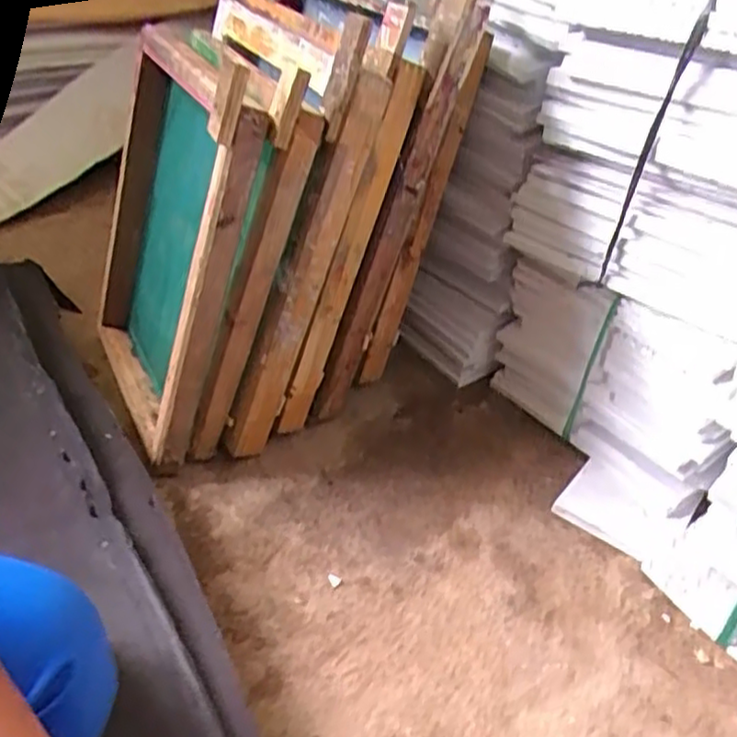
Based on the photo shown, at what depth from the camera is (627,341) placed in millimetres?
668

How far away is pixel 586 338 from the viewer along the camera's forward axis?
0.72m

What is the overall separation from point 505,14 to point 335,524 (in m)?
0.51

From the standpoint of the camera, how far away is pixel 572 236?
0.66m

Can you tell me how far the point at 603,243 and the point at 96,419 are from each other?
0.53 meters

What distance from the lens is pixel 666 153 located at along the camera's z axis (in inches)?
22.15

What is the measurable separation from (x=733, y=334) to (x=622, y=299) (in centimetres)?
10.3

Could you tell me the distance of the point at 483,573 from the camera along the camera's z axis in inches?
26.18

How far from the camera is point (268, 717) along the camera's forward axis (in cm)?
56.9

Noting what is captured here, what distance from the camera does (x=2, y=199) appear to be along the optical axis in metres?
1.07

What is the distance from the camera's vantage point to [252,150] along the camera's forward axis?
0.58m

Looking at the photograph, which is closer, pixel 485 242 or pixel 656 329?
pixel 656 329

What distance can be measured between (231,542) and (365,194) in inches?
14.40

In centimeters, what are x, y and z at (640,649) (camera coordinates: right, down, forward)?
(23.8, 24.5, 60.7)

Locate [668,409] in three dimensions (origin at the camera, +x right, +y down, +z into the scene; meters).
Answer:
(0.288, 0.039, 0.666)

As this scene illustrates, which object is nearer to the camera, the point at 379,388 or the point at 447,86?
the point at 447,86

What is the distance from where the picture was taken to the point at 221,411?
29.12 inches

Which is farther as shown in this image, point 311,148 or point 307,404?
point 307,404

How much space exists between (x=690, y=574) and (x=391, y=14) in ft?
1.82

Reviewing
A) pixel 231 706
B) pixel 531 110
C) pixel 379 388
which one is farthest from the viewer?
pixel 379 388

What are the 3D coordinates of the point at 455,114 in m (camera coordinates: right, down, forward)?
(0.090, -0.262, 0.716)

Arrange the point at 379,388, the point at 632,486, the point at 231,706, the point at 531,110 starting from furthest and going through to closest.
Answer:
the point at 379,388 → the point at 632,486 → the point at 531,110 → the point at 231,706

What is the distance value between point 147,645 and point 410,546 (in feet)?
0.85
